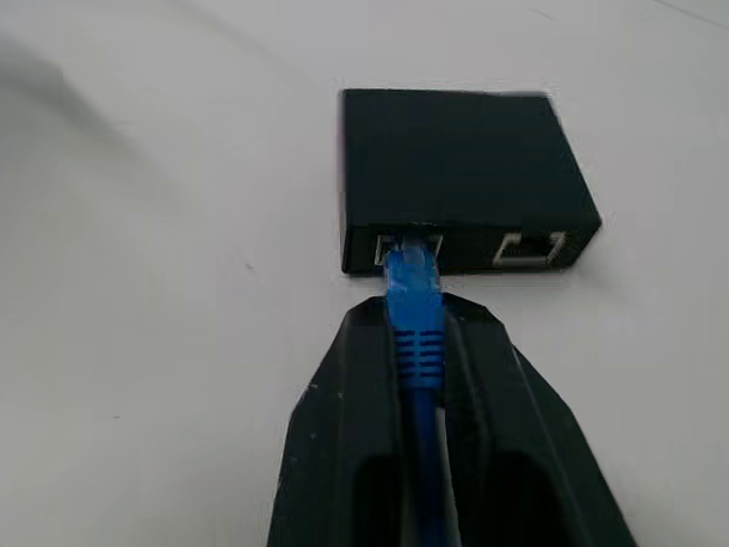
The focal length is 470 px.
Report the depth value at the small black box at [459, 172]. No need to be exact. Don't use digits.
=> One hundred nine millimetres.
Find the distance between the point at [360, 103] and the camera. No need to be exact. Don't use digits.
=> One hundred twenty millimetres.
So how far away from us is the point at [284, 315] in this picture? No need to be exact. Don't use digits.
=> One hundred seven millimetres.
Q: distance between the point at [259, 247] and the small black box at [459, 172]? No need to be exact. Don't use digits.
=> Fifty-two millimetres.
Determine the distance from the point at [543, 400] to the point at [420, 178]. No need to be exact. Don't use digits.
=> Fifty-nine millimetres.
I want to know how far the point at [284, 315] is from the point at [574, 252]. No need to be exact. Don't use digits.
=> Seventy millimetres.
